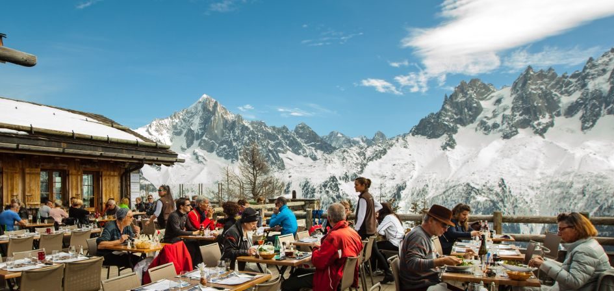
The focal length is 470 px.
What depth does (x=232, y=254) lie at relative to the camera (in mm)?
5504

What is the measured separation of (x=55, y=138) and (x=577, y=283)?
505 inches

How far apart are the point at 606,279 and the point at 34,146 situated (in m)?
12.3

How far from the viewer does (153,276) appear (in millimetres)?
4250

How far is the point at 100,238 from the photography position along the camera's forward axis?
664cm

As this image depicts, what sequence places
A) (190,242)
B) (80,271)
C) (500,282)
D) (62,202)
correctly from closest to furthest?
1. (500,282)
2. (80,271)
3. (190,242)
4. (62,202)

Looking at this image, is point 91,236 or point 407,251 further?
point 91,236

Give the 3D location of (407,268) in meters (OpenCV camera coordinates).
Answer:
(0.89, 1.09, 4.15)

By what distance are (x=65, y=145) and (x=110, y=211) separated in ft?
7.78

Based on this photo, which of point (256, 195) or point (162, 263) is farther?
point (256, 195)

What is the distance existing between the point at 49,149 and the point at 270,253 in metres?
9.19

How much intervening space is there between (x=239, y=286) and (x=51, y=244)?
4.97 m

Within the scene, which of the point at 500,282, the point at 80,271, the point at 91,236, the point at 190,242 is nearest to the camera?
the point at 500,282

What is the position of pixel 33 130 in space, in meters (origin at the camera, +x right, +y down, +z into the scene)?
(-7.16, -0.38, 12.24)

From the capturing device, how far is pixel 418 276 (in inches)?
165

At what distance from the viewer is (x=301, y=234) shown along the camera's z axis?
780cm

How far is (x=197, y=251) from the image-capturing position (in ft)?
25.9

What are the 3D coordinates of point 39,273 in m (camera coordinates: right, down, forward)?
(-2.63, 1.26, 4.61)

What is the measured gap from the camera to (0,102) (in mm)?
14828

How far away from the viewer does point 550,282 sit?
673 centimetres

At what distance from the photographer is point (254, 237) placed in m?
8.09

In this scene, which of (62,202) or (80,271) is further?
(62,202)

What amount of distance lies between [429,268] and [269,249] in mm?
2059
